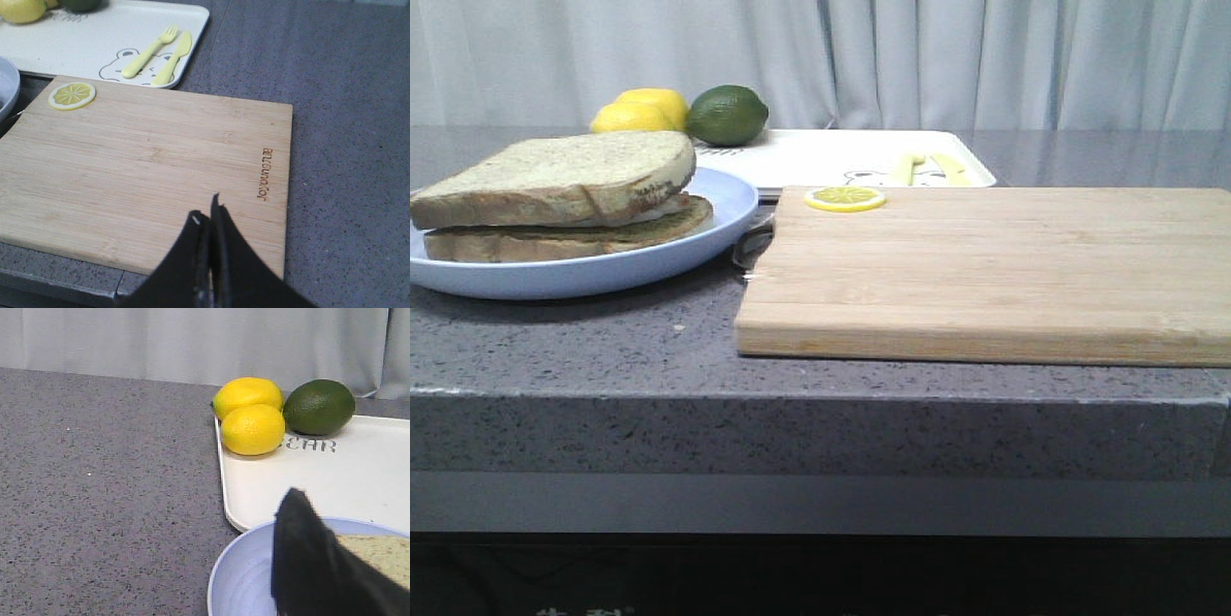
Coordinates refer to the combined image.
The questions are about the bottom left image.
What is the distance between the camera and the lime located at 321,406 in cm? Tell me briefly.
Somewhere near 58.9 cm.
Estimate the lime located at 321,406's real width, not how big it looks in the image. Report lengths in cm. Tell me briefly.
The lime located at 321,406: about 8.0 cm.
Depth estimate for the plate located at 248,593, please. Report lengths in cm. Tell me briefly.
About 37.8 cm from the camera.
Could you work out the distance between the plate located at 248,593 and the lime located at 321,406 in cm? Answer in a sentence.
That's roughly 29.1 cm.
